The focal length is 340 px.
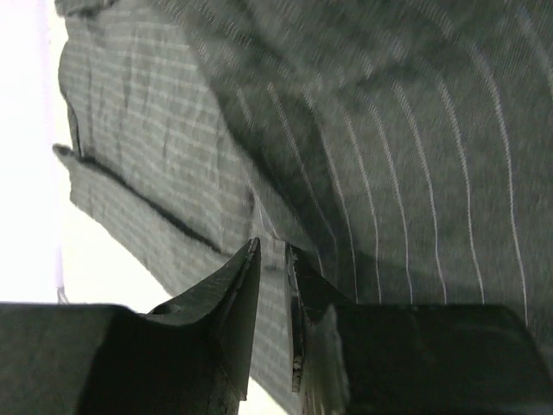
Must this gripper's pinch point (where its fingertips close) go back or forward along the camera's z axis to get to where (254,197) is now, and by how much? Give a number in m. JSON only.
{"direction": "forward", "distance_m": 0.044}

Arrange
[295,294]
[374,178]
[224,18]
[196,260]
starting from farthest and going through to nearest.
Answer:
[196,260] → [224,18] → [374,178] → [295,294]

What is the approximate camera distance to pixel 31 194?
1.747ft

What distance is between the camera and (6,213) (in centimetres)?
51.9

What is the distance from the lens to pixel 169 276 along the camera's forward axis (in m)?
0.288

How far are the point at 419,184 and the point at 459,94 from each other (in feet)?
0.112

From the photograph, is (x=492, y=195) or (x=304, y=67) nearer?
(x=492, y=195)

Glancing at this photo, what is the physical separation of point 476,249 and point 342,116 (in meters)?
0.075

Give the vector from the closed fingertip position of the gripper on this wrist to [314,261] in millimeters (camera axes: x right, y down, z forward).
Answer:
(21, 9, 18)

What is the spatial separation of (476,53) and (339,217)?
0.082m

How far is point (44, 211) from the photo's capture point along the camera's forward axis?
0.553 meters

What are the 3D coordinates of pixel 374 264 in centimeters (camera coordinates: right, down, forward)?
(4.0, 2.6, 15.0)

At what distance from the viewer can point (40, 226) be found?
0.557 meters

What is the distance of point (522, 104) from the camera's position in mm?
104

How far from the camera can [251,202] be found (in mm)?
196

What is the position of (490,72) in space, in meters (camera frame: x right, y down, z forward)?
(0.067, -0.043, 0.108)

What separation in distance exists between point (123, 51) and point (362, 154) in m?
0.258

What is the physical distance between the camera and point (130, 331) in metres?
0.035

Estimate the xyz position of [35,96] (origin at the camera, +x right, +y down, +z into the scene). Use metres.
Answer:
(-0.364, -0.160, 0.493)

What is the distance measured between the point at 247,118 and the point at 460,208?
0.116 metres

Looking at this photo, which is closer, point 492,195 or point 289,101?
point 492,195

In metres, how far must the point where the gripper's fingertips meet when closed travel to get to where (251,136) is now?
0.067

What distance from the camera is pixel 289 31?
0.534 feet

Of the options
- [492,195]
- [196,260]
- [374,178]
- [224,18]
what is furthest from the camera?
[196,260]

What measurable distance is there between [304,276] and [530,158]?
0.079m

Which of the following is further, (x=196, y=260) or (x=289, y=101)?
(x=196, y=260)

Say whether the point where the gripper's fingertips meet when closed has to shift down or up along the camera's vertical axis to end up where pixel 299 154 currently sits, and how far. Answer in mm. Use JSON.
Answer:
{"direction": "up", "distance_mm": 44}
